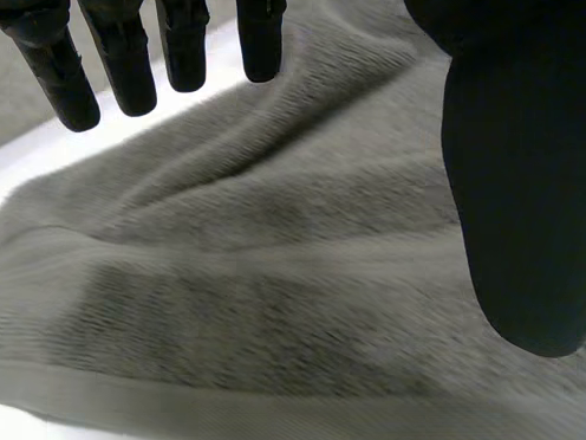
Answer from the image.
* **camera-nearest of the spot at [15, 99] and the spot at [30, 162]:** The spot at [30, 162]
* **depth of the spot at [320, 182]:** 21.2 cm
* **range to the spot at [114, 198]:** 29.0 cm
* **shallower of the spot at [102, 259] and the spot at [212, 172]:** The spot at [102, 259]
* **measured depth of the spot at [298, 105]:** 30.2 cm
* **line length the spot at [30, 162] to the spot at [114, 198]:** 37.7 cm
